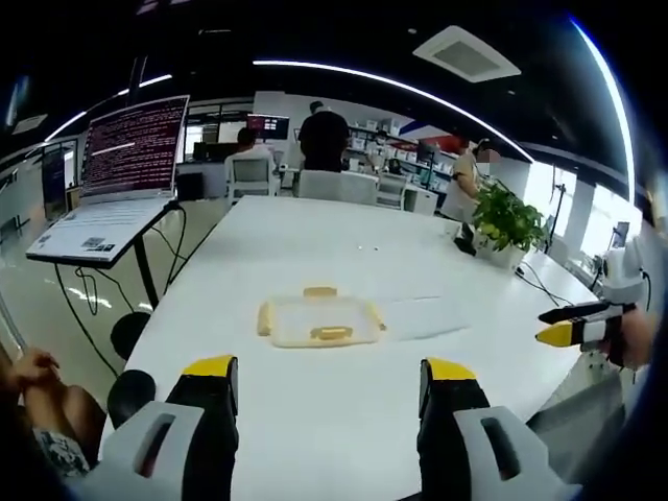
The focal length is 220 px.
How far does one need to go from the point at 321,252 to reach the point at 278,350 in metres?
0.34

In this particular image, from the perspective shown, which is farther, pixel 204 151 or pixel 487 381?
pixel 204 151

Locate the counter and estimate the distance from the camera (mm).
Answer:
(346,252), 610 mm

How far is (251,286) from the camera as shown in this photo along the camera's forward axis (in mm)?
410

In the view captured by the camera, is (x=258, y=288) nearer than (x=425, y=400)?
No

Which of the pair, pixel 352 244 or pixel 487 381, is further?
pixel 352 244

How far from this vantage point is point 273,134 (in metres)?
2.81

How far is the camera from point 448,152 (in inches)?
194.68

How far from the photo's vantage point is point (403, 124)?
4.90m

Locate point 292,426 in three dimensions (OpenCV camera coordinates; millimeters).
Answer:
(-41, 185, 191)

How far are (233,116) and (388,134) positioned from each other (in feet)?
13.31

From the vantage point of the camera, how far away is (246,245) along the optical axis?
561mm

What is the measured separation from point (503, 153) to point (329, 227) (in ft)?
22.03

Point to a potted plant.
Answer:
(505, 222)

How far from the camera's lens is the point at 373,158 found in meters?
4.30

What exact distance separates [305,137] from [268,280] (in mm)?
2324

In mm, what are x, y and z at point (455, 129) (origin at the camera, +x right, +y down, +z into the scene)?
(3517, -3611, 4652)

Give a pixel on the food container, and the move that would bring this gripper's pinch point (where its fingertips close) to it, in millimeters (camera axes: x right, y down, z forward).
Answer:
(319, 319), offset (-14, 50, 232)

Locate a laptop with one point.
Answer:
(113, 175)

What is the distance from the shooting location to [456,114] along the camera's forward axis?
4.08m

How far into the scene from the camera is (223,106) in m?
4.11
